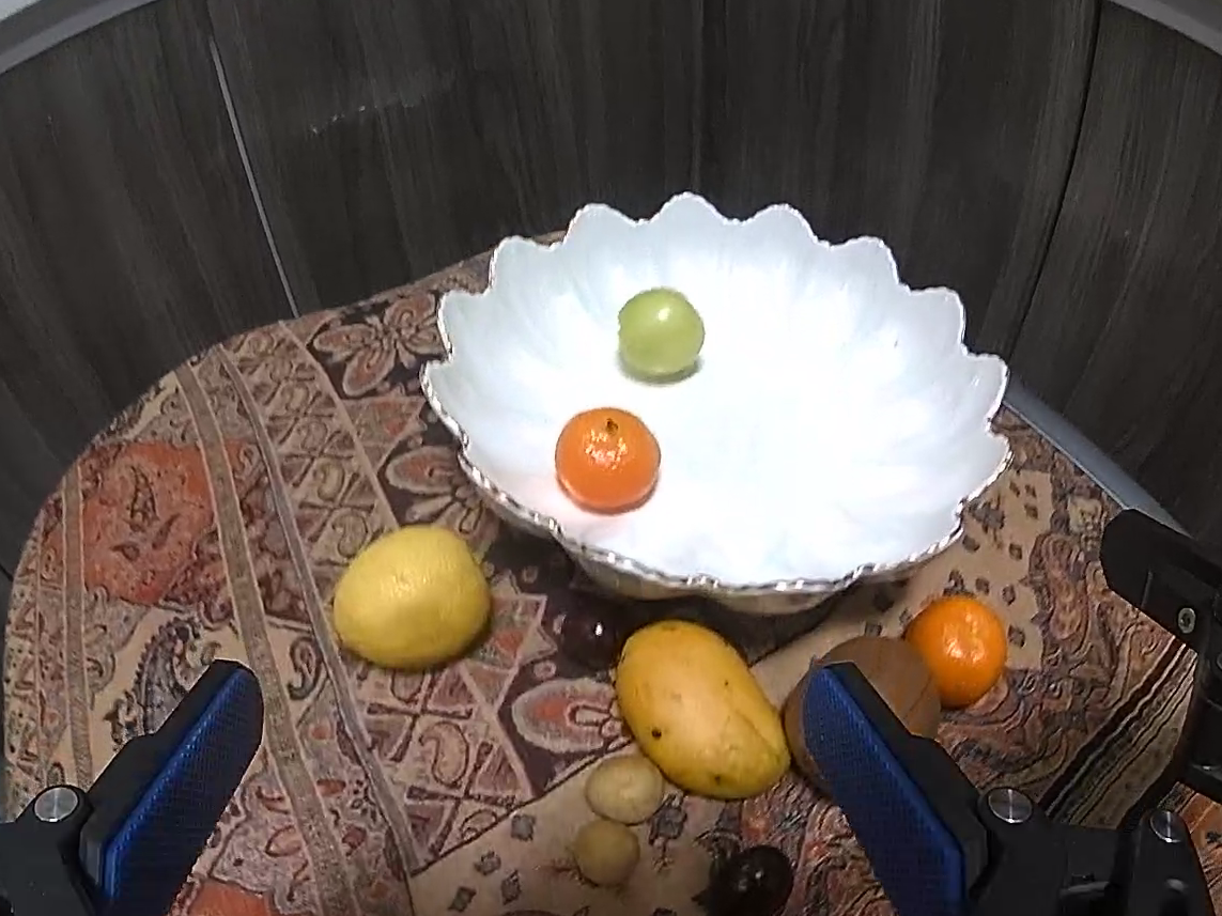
To reach the horizontal middle of the picture, the white scalloped bowl at pixel (x=828, y=445) must slide left.
The small orange fruit at pixel (x=607, y=454) sits, compared with the white scalloped bowl at pixel (x=828, y=445), to the left in the photo.
Along the image's vertical axis, the small orange fruit at pixel (x=607, y=454) is displaced from the small round tan fruit at pixel (x=607, y=850) in this direction: up.
Carrying the white scalloped bowl at pixel (x=828, y=445) to the small round tan fruit at pixel (x=607, y=850) means a horizontal move to the left in the frame.
For the white scalloped bowl at pixel (x=828, y=445) versus the small round tan fruit at pixel (x=607, y=850) in the camera frame, the vertical direction is up.
Pushing the small round tan fruit at pixel (x=607, y=850) to the small orange fruit at pixel (x=607, y=454) moves it, in depth from the camera, farther
